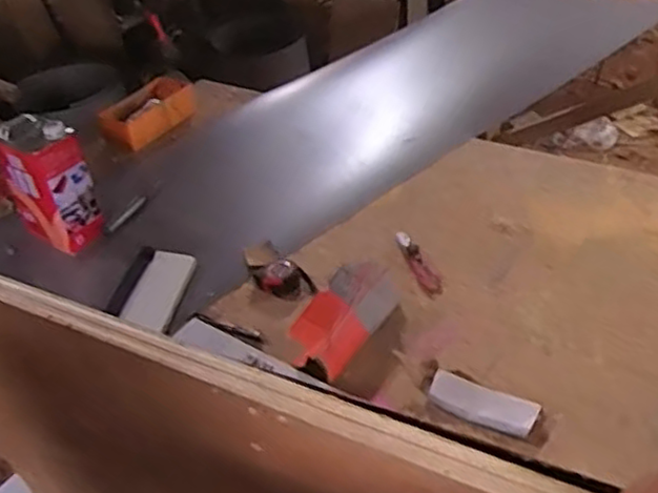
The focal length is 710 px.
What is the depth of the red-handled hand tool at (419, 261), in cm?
124.7
